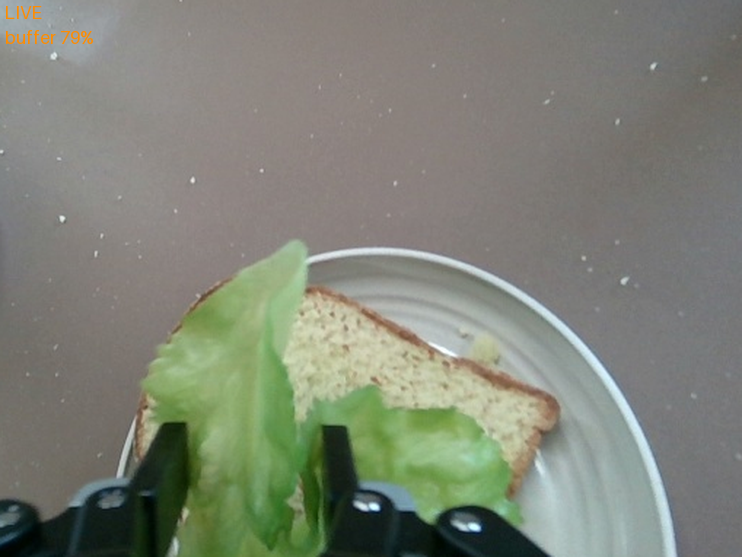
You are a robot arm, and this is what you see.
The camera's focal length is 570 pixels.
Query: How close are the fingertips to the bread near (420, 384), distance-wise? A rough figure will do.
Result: Estimated at 7 centimeters.
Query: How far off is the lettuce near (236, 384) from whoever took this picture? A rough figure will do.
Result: 15 centimeters or so.
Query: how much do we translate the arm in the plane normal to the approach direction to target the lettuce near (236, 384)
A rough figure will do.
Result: That's 0 centimeters to the left and 3 centimeters up.
